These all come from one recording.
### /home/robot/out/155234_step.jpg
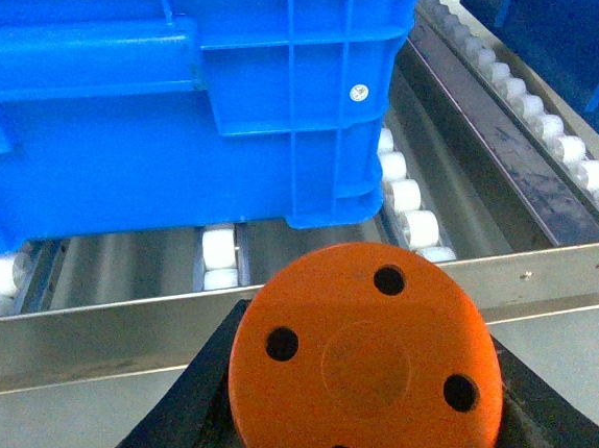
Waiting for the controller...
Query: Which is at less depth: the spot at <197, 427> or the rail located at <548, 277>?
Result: The spot at <197, 427>.
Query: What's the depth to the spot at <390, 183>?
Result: About 33.7 centimetres.
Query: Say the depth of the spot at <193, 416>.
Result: About 6.3 centimetres.
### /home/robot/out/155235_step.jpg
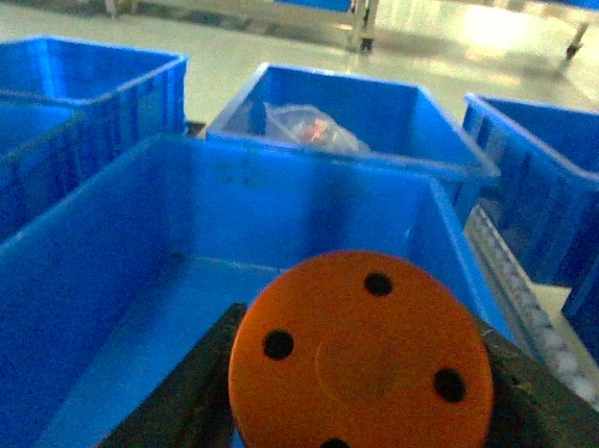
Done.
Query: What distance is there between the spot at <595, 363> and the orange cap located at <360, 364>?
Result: About 55.6 centimetres.
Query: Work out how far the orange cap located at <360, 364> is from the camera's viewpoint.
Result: About 6.7 centimetres.
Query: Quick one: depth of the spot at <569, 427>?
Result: About 6.4 centimetres.
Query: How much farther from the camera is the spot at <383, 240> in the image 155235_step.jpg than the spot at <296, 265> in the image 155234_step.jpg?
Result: 42.9 centimetres.
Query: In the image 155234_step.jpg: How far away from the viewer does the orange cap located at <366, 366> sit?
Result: About 6.6 centimetres.
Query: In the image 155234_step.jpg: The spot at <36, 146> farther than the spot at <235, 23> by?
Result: About 3.8 centimetres.
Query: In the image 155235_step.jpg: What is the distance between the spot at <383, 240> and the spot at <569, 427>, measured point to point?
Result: About 44.4 centimetres.
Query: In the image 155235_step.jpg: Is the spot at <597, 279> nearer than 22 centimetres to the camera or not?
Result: No.
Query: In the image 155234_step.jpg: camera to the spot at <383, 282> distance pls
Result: About 7.5 centimetres.
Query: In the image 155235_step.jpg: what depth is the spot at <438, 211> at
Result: About 40.2 centimetres.
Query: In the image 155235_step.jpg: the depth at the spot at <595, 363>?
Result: About 48.5 centimetres.
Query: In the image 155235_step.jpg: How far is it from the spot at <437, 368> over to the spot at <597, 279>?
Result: About 54.1 centimetres.
